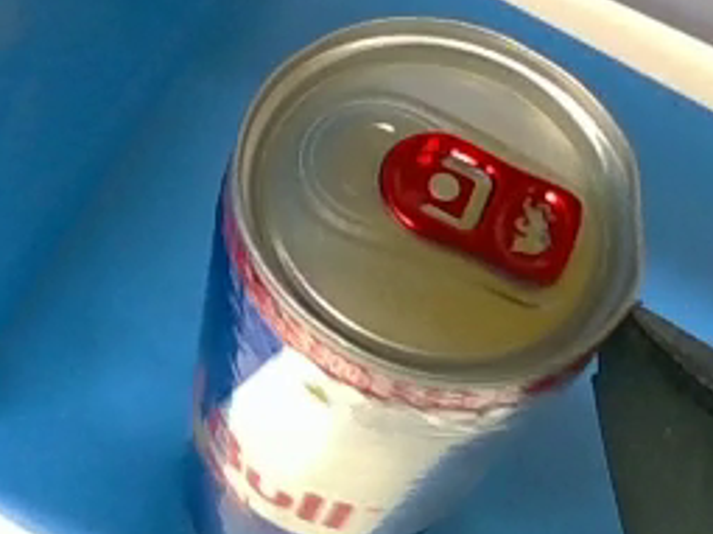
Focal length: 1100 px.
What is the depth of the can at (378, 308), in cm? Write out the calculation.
Real size ≈ 4.6 cm
Endpoints: (228, 168), (508, 430)
Size in pixels = sqrt((508 - 228)^2 + (430 - 168)^2) = 383 px
Distance = focal length * real size / size in pixels = 1100 * 4.6 / 383 = 13.2 cm
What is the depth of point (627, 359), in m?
0.134
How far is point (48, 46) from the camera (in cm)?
18.8
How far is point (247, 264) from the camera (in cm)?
12.7
